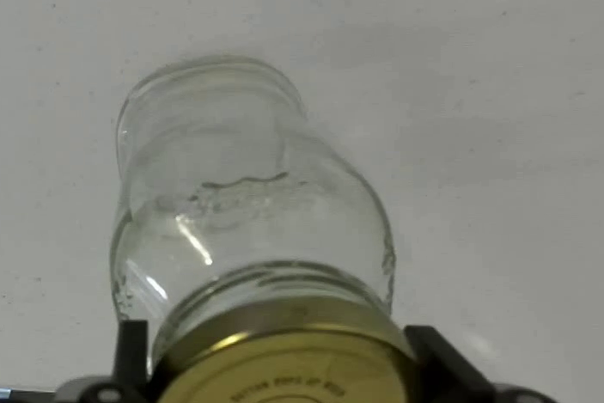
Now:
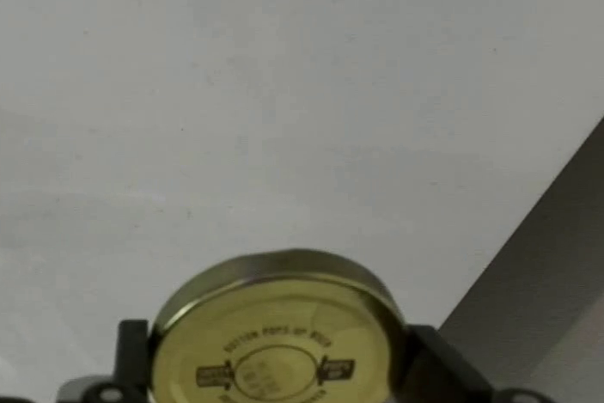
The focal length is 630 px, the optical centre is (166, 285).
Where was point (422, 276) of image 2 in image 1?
out of view
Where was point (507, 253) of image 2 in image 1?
out of view
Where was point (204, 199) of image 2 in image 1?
out of view
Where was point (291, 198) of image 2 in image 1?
out of view
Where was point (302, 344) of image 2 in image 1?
moved
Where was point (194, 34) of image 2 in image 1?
out of view
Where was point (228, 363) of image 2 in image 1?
moved
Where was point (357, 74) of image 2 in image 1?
out of view
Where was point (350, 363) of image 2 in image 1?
moved
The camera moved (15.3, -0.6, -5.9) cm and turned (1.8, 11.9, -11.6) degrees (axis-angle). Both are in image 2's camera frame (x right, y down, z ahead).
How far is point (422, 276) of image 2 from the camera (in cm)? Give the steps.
Same point in image 1: out of view, so can't triangulate
Depth ≈ 42.3 cm
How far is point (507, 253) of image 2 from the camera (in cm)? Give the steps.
Same point in image 1: out of view, so can't triangulate
Depth ≈ 64.7 cm
